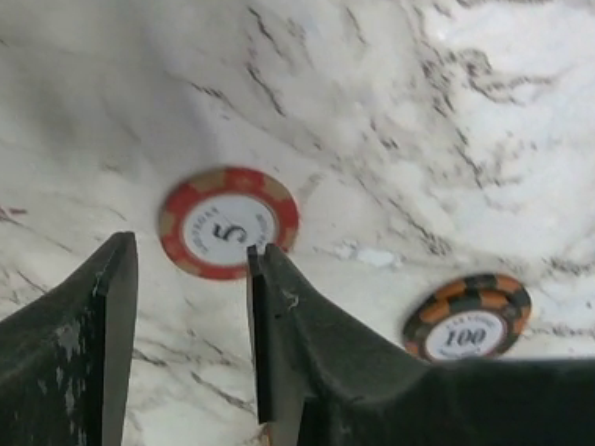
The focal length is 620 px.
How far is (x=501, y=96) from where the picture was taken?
0.164 meters

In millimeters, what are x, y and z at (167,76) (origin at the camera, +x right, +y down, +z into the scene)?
(-31, -35, 143)

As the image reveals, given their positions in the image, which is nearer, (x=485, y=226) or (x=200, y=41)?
(x=200, y=41)

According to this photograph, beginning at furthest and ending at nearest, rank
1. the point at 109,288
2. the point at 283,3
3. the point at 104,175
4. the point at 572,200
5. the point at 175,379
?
1. the point at 175,379
2. the point at 572,200
3. the point at 104,175
4. the point at 283,3
5. the point at 109,288

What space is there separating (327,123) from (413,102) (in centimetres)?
2.3

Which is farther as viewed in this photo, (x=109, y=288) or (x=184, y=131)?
(x=184, y=131)

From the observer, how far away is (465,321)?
21.5 cm

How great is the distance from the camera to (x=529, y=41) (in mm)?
155

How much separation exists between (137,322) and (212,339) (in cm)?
2.7

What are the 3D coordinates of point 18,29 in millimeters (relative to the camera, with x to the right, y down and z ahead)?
(-62, -43, 128)

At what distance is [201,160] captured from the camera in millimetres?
161

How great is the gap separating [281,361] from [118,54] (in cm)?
8.3

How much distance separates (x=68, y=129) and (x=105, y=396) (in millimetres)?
71

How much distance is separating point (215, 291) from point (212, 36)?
0.280 feet

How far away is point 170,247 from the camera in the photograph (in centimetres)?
17.8

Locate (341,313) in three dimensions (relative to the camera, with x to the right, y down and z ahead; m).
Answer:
(0.007, 0.014, 0.100)

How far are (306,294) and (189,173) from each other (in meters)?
0.067

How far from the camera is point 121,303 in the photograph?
12.3cm

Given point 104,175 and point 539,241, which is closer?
point 104,175

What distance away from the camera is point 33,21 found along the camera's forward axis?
12.8 centimetres

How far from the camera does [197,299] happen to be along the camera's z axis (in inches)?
7.70

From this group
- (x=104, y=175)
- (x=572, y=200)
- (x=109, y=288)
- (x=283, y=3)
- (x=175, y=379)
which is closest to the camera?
(x=109, y=288)

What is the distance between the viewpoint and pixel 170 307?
0.196 metres
